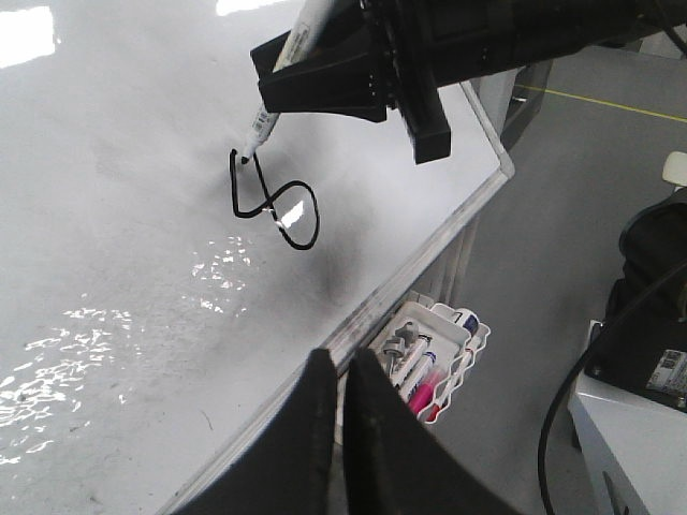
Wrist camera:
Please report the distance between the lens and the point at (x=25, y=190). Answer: Around 10.1 inches
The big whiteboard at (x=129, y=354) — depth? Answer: Around 10.7 inches
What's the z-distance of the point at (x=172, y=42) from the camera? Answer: Around 13.5 inches
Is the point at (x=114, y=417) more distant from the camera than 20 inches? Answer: No
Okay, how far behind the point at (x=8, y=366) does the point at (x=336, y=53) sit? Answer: Around 2.3 inches
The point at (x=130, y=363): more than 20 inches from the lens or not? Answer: No
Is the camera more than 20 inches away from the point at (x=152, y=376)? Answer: No
